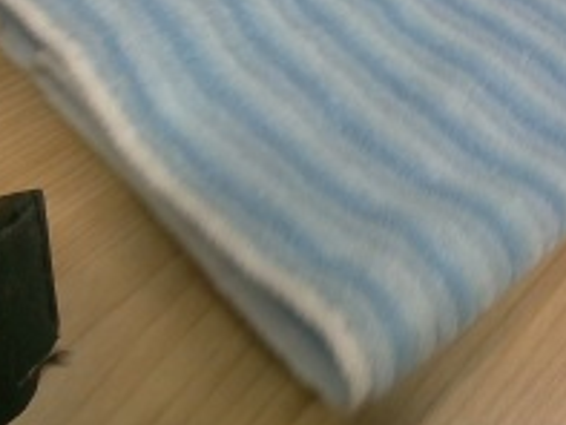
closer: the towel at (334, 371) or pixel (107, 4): towel at (334, 371)
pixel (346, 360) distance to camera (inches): 5
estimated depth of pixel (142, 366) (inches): 5
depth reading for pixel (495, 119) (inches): 7
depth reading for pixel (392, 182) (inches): 6
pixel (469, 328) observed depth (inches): 6
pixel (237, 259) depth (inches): 5
